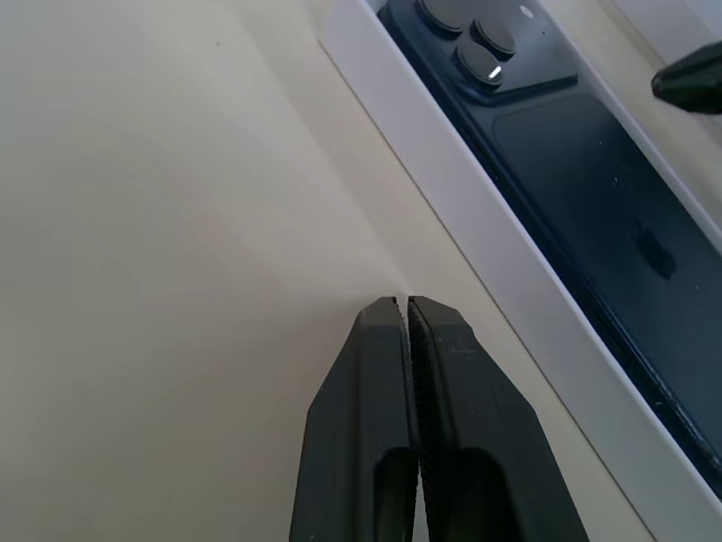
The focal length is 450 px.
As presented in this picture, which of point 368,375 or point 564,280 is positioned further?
point 564,280

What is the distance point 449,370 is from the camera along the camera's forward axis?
0.219 ft

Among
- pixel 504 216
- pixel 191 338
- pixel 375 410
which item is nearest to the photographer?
pixel 375 410

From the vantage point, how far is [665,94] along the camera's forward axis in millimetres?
171

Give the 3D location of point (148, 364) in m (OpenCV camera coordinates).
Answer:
(-0.039, 0.016, 0.081)

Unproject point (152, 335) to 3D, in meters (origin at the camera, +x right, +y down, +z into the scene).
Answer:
(-0.039, 0.012, 0.083)

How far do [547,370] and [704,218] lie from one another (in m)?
0.083

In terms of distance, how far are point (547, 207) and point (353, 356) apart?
0.222 ft

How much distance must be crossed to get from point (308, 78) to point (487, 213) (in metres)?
0.063

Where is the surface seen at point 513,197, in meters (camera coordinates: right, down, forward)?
(0.038, -0.019, 0.109)

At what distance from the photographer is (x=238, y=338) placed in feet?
0.289

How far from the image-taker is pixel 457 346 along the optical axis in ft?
0.235

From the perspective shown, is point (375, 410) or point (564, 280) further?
point (564, 280)

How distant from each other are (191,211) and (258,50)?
55 mm

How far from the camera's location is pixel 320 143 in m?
0.117

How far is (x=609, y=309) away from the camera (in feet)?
0.328

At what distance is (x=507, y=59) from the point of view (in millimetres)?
127

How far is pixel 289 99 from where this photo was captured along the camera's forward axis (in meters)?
0.118

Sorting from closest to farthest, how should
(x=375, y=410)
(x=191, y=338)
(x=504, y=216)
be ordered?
(x=375, y=410) < (x=191, y=338) < (x=504, y=216)

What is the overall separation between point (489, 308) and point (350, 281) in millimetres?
38

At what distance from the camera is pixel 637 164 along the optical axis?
0.139m

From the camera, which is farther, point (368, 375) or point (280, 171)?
point (280, 171)

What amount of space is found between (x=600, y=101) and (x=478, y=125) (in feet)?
0.218
